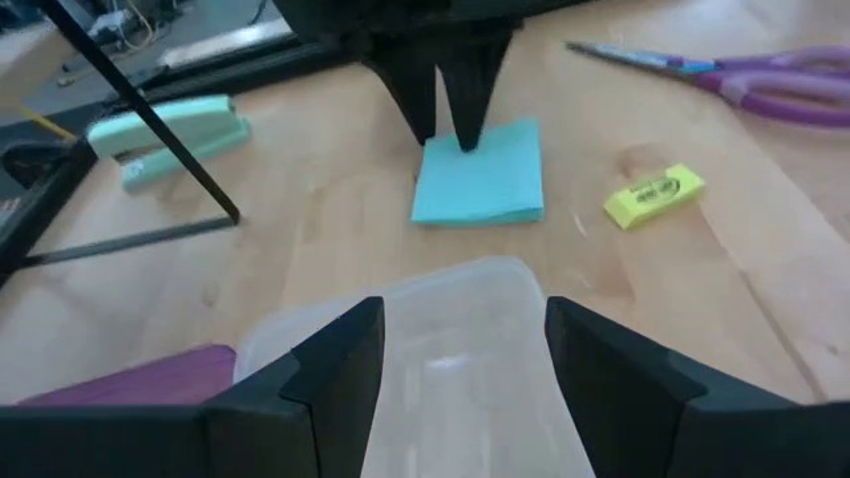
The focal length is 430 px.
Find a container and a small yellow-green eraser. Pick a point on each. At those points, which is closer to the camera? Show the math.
Container: pixel (473, 420), depth ≈ 18.1 cm
Small yellow-green eraser: pixel (654, 194), depth ≈ 22.5 cm
Compare the depths: 18.1 < 22.5
Closer to the camera: container
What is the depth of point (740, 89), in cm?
25.4
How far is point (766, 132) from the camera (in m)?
0.24
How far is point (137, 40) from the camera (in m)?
3.45
